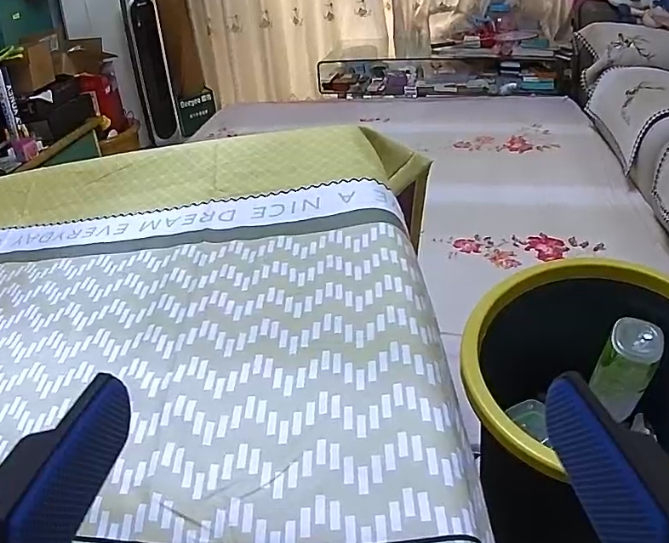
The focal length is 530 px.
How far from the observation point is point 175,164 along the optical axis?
56.1 centimetres

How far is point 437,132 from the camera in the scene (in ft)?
6.662

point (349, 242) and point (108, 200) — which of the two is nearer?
point (349, 242)

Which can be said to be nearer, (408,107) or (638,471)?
(638,471)

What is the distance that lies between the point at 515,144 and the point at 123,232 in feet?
5.603

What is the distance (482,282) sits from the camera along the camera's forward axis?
1.212 metres

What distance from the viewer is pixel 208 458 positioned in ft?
0.872

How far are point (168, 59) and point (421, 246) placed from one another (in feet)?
6.462

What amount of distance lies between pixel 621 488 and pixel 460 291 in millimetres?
1152

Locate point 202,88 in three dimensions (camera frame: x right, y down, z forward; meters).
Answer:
(-0.796, -1.094, 2.949)

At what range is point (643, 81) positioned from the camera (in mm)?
1497

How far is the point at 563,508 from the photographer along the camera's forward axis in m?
0.328

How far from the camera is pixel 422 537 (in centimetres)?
21.8

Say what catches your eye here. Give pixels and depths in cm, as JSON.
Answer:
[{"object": "green plastic bottle", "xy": [624, 368], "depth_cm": 39.2}]

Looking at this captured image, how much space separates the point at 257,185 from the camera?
519 millimetres

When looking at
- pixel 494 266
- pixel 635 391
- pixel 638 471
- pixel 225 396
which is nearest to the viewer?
pixel 638 471

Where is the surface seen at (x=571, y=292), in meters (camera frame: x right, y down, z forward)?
(0.215, 0.022, 0.442)

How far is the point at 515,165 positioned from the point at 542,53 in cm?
102.9
